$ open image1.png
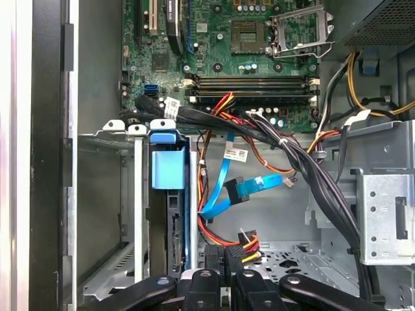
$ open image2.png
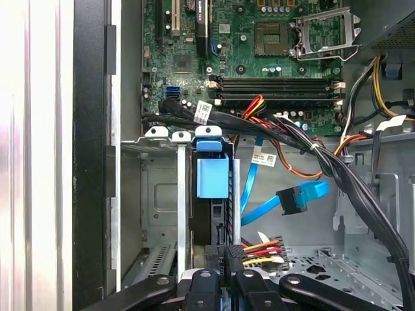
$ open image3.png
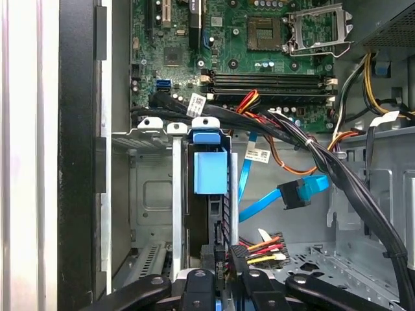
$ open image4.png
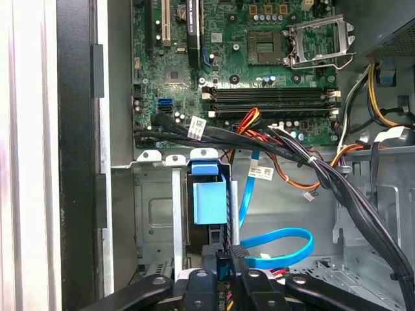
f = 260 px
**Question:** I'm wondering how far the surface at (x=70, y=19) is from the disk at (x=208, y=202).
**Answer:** 0.134 meters

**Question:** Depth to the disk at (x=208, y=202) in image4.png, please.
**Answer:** 0.162 meters

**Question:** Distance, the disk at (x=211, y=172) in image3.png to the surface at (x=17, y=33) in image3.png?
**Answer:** 0.317 meters

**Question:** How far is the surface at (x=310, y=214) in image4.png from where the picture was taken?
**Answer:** 0.324 meters

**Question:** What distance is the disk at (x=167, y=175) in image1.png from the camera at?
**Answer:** 0.177 meters

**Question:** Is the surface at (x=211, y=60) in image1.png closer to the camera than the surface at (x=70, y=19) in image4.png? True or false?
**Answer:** false

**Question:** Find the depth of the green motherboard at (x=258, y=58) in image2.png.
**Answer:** 0.315 meters

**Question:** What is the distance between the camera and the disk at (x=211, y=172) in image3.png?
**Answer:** 0.161 meters

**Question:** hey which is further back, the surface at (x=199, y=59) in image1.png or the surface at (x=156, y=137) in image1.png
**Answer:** the surface at (x=199, y=59) in image1.png

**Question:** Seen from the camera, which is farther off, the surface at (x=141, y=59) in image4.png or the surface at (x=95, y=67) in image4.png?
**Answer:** the surface at (x=141, y=59) in image4.png

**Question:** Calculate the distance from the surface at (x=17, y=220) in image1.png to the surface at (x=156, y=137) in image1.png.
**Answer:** 0.289 meters

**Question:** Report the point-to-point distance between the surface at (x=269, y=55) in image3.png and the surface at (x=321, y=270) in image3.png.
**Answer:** 0.250 meters

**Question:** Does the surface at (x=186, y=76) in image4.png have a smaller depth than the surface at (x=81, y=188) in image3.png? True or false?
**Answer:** false

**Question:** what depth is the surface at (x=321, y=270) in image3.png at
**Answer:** 0.265 meters

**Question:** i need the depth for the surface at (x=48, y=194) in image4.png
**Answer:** 0.314 meters

